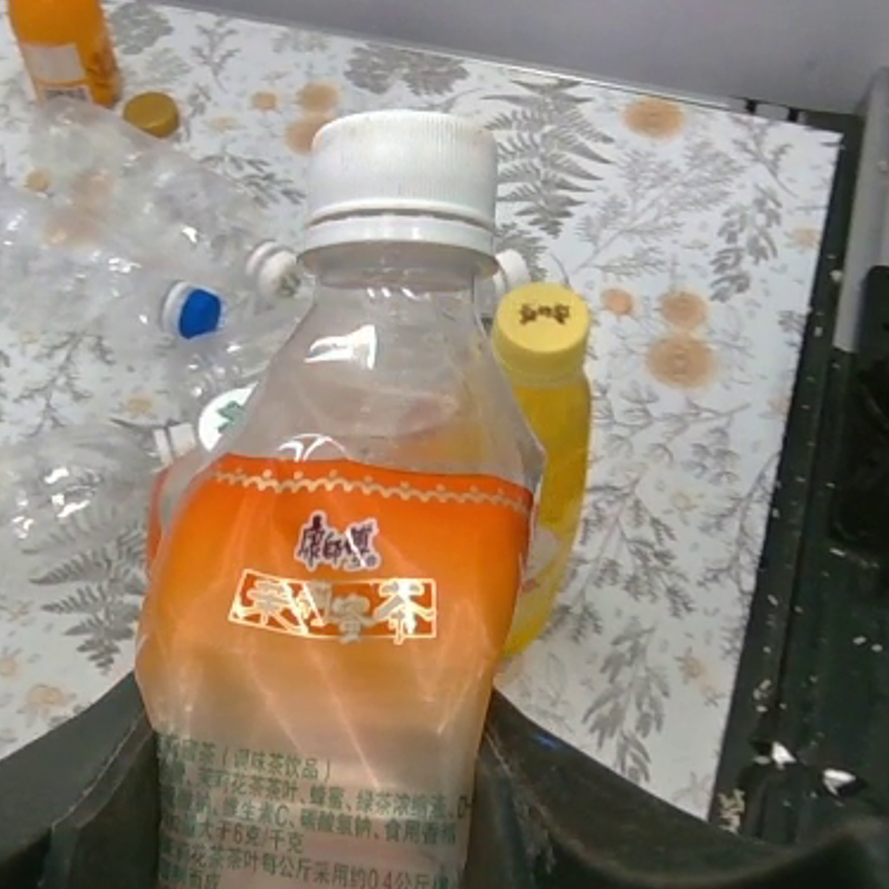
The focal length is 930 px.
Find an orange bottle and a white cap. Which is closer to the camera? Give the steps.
Orange bottle: pixel (60, 24), depth ≈ 61.6 cm
White cap: pixel (397, 174), depth ≈ 13.5 cm
Depths: 13.5 < 61.6
Closer to the camera: white cap
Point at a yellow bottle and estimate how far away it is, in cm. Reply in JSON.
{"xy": [544, 316], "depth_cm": 28.9}
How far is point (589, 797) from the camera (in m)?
0.08
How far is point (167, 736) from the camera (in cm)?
10.6
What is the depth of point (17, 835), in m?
0.07
